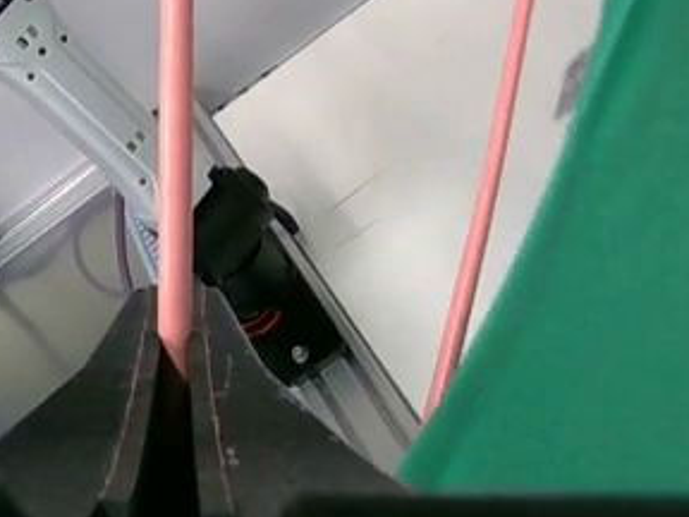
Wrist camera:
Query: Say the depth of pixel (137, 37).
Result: approx. 93.9 centimeters
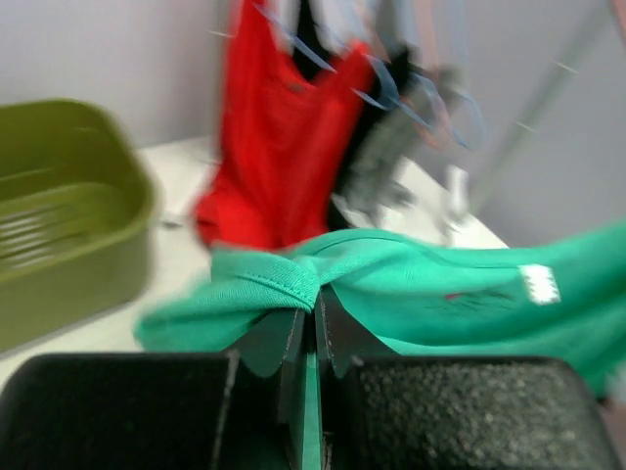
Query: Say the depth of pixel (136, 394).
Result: approx. 3.2 centimeters
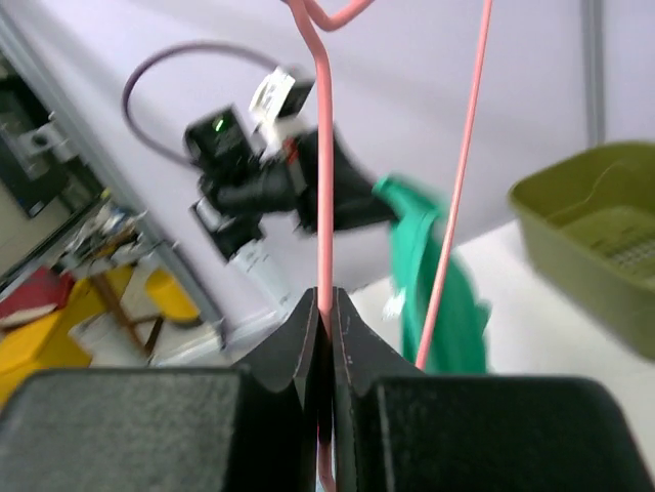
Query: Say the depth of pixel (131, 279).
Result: approx. 346.8 centimeters
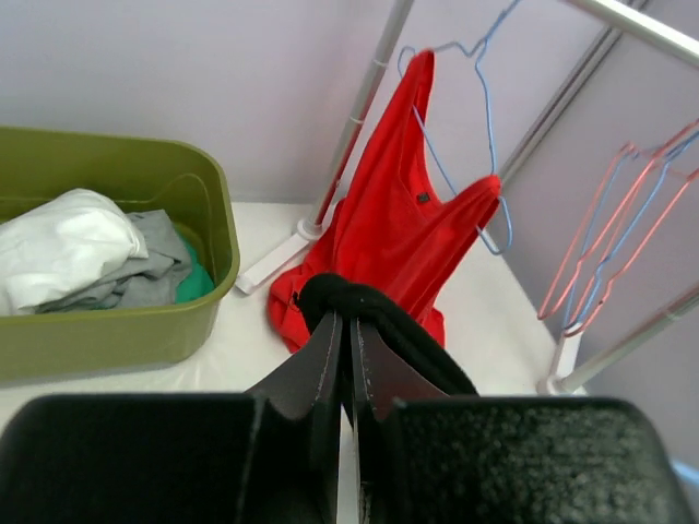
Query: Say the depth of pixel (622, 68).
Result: approx. 74.9 centimeters
